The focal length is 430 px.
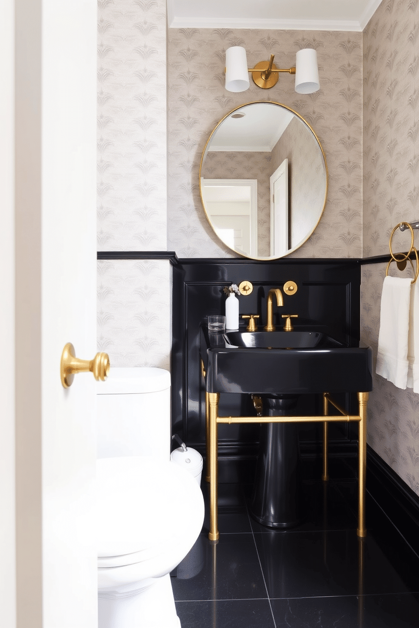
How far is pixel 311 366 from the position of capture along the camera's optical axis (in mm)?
1569

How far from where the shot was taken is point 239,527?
1783 millimetres

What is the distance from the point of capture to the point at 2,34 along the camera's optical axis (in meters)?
0.29

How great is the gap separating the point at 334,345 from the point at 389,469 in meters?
0.62

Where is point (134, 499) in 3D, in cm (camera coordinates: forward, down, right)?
(114, 49, -20)

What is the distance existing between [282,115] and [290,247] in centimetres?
65

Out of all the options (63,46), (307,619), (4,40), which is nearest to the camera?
(4,40)

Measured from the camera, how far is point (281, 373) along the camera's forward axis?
1.57 m

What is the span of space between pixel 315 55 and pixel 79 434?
2133 millimetres

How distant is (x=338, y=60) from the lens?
2188 mm

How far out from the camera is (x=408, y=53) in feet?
5.57

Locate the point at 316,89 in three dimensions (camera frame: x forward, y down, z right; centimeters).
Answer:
(206, -107, 51)

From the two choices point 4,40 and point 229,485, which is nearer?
point 4,40

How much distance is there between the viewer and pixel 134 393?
1.54 meters

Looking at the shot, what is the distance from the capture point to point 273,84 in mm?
2168

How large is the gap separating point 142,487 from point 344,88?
209 cm

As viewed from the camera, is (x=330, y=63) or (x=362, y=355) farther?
(x=330, y=63)

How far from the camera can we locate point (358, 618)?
130cm

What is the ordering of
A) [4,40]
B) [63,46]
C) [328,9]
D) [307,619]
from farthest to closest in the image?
1. [328,9]
2. [307,619]
3. [63,46]
4. [4,40]

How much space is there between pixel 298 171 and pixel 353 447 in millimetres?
1447

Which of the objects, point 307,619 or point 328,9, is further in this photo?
point 328,9

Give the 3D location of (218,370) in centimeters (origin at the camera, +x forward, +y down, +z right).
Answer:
(158, 21, 3)

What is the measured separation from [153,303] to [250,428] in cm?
93
